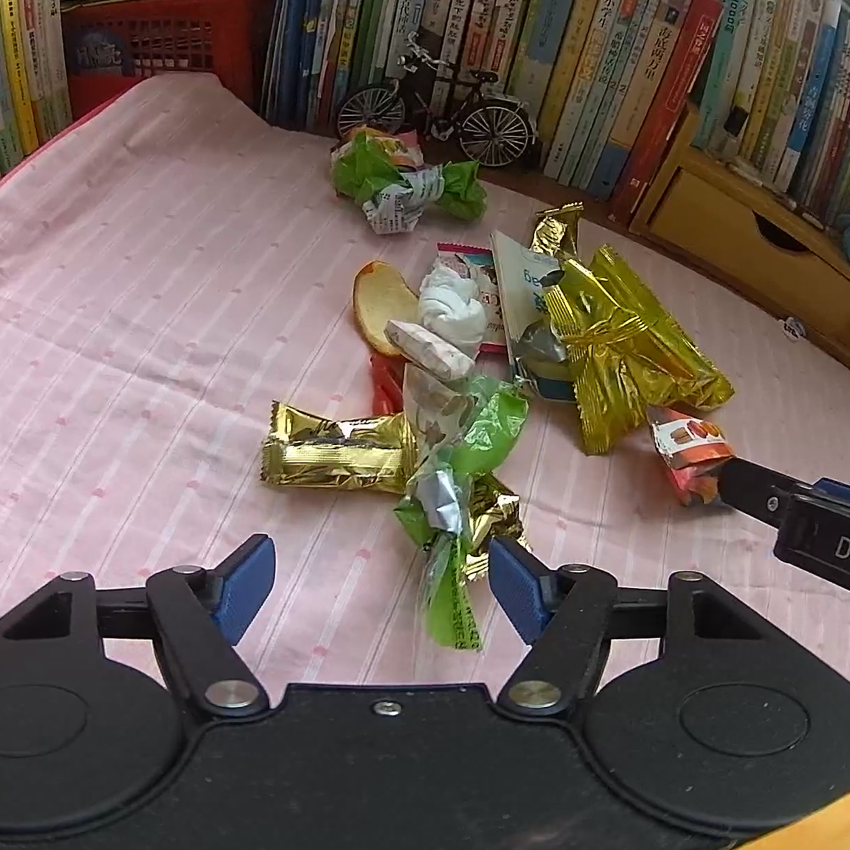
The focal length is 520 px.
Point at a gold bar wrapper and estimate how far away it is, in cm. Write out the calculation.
Position in the image: (335, 455)
Opposite edges: (336, 489), (341, 420)
Apparent size = sqrt((341 - 336)^2 + (489 - 420)^2) = 69 px
Physical size: about 3.2 cm
Depth = focal length * physical size / apparent size = 520 * 3.2 / 69 = 24.1 cm
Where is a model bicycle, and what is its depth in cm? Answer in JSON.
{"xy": [438, 115], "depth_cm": 39.5}
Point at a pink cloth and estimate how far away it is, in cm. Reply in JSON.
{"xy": [79, 316], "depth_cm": 27.5}
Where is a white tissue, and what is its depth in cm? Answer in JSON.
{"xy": [451, 308], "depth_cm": 26.3}
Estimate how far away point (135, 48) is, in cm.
36.0
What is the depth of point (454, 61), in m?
0.36
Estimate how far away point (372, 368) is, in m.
0.28
